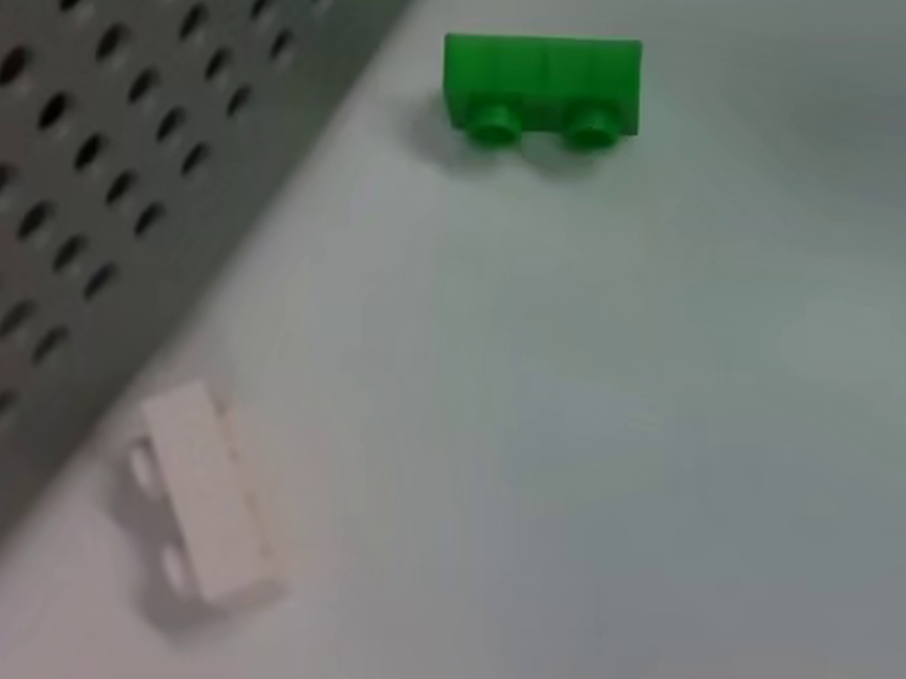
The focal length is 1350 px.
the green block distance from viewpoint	21.3 cm
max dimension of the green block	3.0 cm
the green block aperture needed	1.5 cm
